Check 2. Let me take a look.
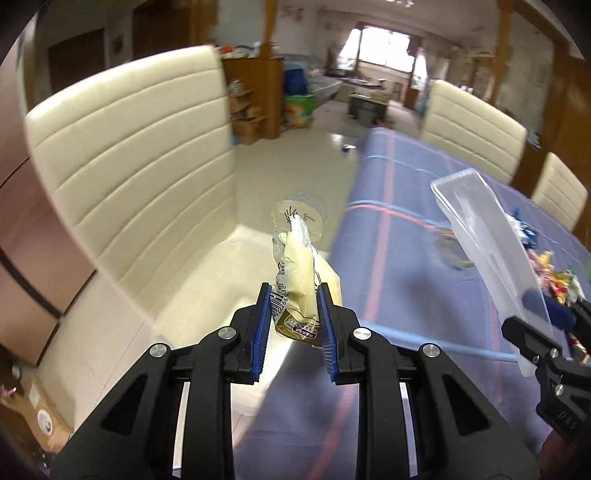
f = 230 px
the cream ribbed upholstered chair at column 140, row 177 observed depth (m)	0.30
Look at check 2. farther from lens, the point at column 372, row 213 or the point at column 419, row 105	point at column 419, row 105
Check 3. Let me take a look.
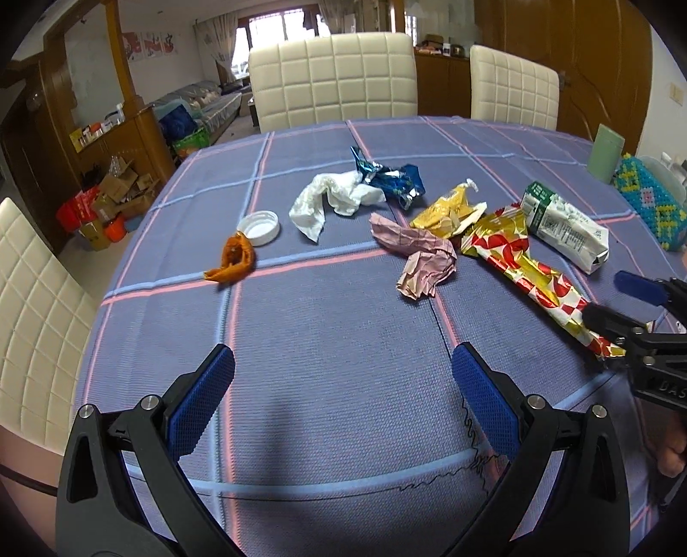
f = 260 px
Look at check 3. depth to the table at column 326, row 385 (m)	0.15
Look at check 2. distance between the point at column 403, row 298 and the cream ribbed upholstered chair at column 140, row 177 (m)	0.40
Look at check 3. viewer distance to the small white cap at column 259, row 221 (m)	0.24
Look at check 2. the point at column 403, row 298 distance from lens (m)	0.19
